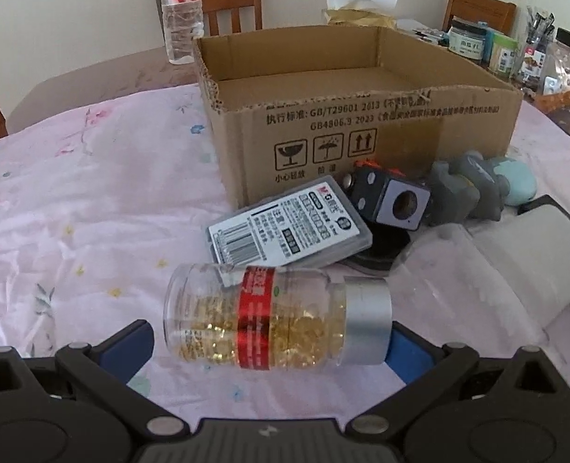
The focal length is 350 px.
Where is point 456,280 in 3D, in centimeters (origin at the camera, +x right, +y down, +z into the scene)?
(10.3, 2.8, 18.9)

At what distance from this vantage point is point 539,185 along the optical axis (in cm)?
26.2

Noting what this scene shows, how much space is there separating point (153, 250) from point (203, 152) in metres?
0.11

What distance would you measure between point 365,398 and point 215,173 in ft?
0.64

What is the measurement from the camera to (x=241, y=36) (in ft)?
1.18

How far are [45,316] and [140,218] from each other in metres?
0.09

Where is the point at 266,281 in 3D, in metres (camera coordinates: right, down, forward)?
(-0.007, 0.019, 0.134)

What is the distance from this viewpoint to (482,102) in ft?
0.72

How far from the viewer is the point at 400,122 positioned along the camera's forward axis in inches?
8.31

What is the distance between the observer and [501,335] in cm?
15.9

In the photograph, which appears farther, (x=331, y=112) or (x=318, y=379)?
(x=331, y=112)

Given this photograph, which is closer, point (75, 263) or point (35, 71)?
point (75, 263)

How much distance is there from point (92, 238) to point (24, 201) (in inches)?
4.29

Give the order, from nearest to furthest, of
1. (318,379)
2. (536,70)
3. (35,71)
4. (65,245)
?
(318,379) < (65,245) < (536,70) < (35,71)

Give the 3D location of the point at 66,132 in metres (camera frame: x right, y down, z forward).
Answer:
(-0.251, -0.117, 0.335)

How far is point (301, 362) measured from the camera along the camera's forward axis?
12.5 cm

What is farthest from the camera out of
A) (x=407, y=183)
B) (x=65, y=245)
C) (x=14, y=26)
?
(x=14, y=26)

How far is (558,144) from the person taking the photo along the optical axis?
1.070 ft

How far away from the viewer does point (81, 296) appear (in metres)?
0.18

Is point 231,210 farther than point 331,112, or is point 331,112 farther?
point 231,210

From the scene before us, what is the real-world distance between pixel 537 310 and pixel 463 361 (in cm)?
9.3

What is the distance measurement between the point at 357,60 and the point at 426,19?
1.34 m

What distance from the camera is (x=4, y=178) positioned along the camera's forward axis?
0.28m
